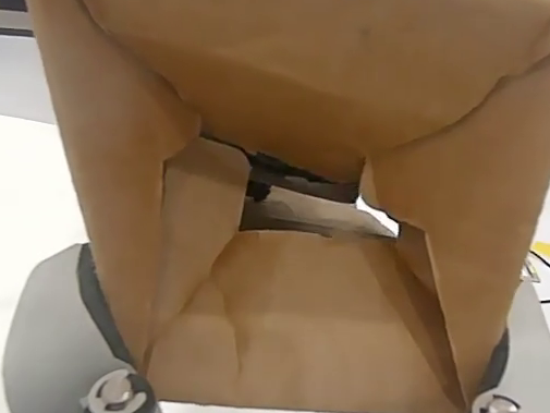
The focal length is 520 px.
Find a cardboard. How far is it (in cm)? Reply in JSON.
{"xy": [187, 34], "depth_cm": 7.7}
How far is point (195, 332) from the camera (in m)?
0.100
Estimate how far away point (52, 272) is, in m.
0.100
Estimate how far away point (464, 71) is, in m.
0.077
